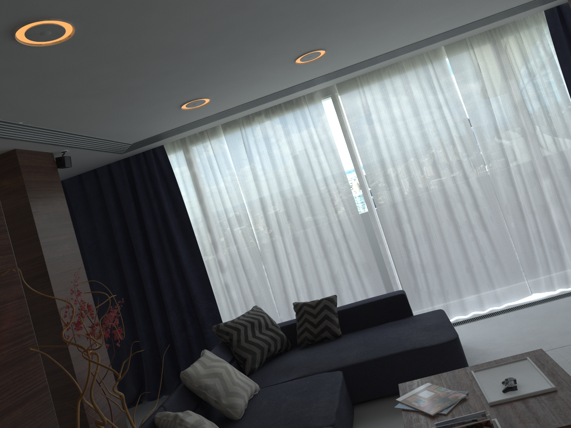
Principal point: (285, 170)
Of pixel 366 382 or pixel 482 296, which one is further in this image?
pixel 482 296

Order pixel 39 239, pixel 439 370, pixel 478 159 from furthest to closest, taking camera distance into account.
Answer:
pixel 478 159 > pixel 39 239 > pixel 439 370

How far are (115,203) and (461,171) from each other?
364 centimetres

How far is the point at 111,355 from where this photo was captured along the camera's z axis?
17.4ft

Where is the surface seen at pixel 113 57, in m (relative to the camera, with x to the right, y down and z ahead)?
(-0.94, -0.62, 2.70)

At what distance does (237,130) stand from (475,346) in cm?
304

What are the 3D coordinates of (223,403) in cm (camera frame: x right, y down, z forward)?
(-39, 146, 307)

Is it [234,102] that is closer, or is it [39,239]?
[39,239]

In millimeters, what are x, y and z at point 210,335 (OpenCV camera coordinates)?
(-781, 1727, 5130)

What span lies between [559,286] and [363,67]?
276cm

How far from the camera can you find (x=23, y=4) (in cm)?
195

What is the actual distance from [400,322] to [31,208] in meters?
3.05

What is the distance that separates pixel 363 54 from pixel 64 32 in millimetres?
2594

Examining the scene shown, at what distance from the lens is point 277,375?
12.2 ft

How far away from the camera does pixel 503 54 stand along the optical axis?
4.78 metres

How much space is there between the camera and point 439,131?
4.83m

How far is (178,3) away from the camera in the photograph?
2332 mm

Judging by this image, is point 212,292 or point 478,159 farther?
point 212,292

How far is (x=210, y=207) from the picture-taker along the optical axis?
5299 millimetres

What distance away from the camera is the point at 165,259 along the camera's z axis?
17.3ft

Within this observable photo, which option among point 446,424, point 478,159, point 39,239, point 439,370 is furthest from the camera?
point 478,159

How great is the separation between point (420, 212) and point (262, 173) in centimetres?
165

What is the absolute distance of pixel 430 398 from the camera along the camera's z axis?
247cm
